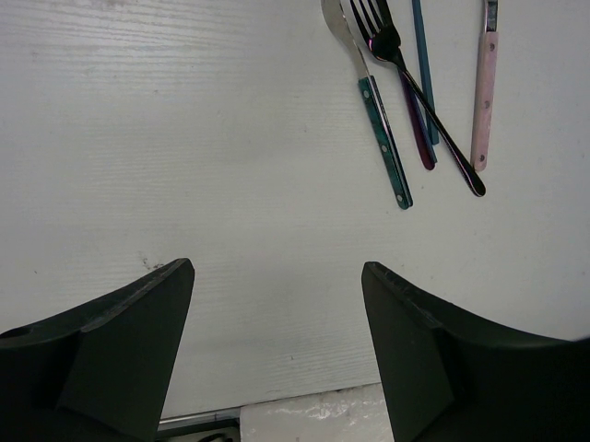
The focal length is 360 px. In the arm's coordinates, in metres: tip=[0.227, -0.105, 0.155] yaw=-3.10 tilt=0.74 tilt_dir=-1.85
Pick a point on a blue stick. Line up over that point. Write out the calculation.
Blue stick: pixel (422, 63)
Spot straight below the gripper: (235, 215)
Error right in the picture: about 0.153 m
Error up in the picture: about 0.121 m
Picture right, in the arm's axes = (cos(yaw), sin(yaw)) = (cos(-3.10), sin(-3.10)) = (-0.999, -0.042)
Picture up, in the arm's axes = (-sin(yaw), cos(yaw)) = (0.042, -0.999)
Move = error right * picture right + error up * picture up = 0.153 * (-0.999, -0.042) + 0.121 * (0.042, -0.999) = (-0.148, -0.127) m
Goal = tip + move = (0.227, -0.105) + (-0.148, -0.127) = (0.079, -0.232) m
Length of the move = sqrt((-0.148)^2 + (-0.127)^2) = 0.195 m
Already lined up (within 0.02 m)? 0.195 >= 0.02, so no
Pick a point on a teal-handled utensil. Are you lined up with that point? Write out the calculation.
Teal-handled utensil: pixel (385, 156)
Spot straight below the gripper: (235, 215)
Error right in the picture: about 0.125 m
Error up in the picture: about 0.047 m
Picture right, in the arm's axes = (cos(yaw), sin(yaw)) = (cos(-3.10), sin(-3.10)) = (-0.999, -0.042)
Picture up, in the arm's axes = (-sin(yaw), cos(yaw)) = (0.042, -0.999)
Move = error right * picture right + error up * picture up = 0.125 * (-0.999, -0.042) + 0.047 * (0.042, -0.999) = (-0.123, -0.052) m
Goal = tip + move = (0.227, -0.105) + (-0.123, -0.052) = (0.104, -0.157) m
Length of the move = sqrt((-0.123)^2 + (-0.052)^2) = 0.134 m
Lined up (within 0.02 m)? 0.134 >= 0.02, so no
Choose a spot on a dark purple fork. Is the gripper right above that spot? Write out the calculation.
Dark purple fork: pixel (385, 43)
Spot straight below the gripper: (235, 215)
Error right in the picture: about 0.115 m
Error up in the picture: about 0.130 m
Picture right, in the arm's axes = (cos(yaw), sin(yaw)) = (cos(-3.10), sin(-3.10)) = (-0.999, -0.042)
Picture up, in the arm's axes = (-sin(yaw), cos(yaw)) = (0.042, -0.999)
Move = error right * picture right + error up * picture up = 0.115 * (-0.999, -0.042) + 0.130 * (0.042, -0.999) = (-0.109, -0.135) m
Goal = tip + move = (0.227, -0.105) + (-0.109, -0.135) = (0.118, -0.240) m
Length of the move = sqrt((-0.109)^2 + (-0.135)^2) = 0.174 m
Lined up (within 0.02 m)? 0.174 >= 0.02, so no
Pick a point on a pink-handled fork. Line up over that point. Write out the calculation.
Pink-handled fork: pixel (484, 92)
Spot straight below the gripper: (235, 215)
Error right in the picture: about 0.214 m
Error up in the picture: about 0.101 m
Picture right, in the arm's axes = (cos(yaw), sin(yaw)) = (cos(-3.10), sin(-3.10)) = (-0.999, -0.042)
Picture up, in the arm's axes = (-sin(yaw), cos(yaw)) = (0.042, -0.999)
Move = error right * picture right + error up * picture up = 0.214 * (-0.999, -0.042) + 0.101 * (0.042, -0.999) = (-0.210, -0.110) m
Goal = tip + move = (0.227, -0.105) + (-0.210, -0.110) = (0.017, -0.215) m
Length of the move = sqrt((-0.210)^2 + (-0.110)^2) = 0.237 m
Already lined up (within 0.02 m)? 0.237 >= 0.02, so no
